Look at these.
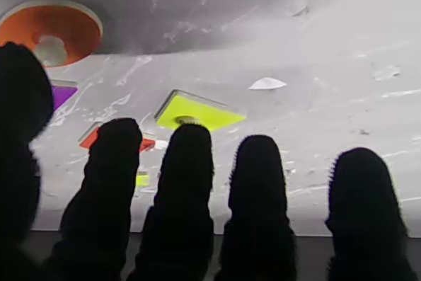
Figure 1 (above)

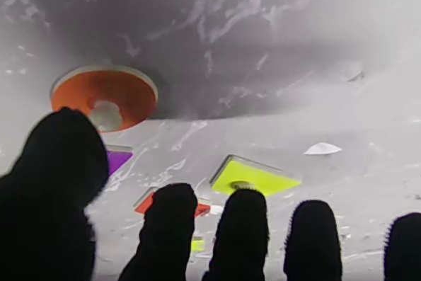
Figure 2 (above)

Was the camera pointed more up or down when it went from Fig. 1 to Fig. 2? up
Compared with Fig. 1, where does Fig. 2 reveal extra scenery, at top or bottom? top
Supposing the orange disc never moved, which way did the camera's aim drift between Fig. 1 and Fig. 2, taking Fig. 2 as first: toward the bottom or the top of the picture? the bottom
